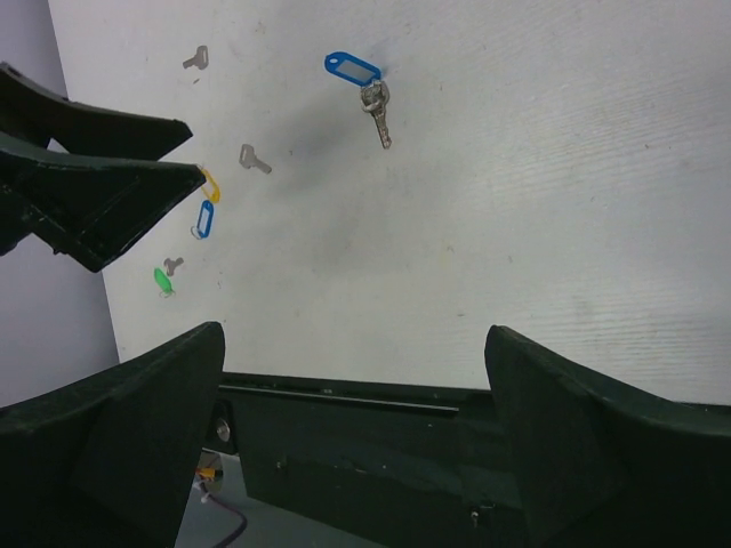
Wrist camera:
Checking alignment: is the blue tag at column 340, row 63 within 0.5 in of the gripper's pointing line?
No.
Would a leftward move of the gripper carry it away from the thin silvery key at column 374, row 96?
Yes.
